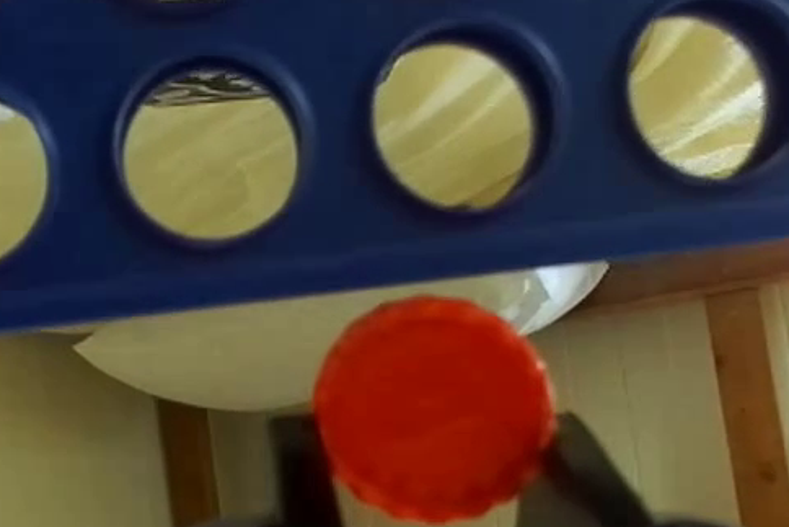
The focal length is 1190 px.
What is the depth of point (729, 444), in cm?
159.7
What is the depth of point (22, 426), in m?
1.890
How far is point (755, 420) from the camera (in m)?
1.574
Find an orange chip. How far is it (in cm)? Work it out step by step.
Location: (431, 397)
Edges: (325, 445), (544, 372)
Apparent span = √((544 − 325)² + (445 − 372)²) = 231 px
Physical span ≈ 3.0 cm
Distance = focal length × physical span / apparent span = 1190 × 3.0 / 231 = 15.5 cm
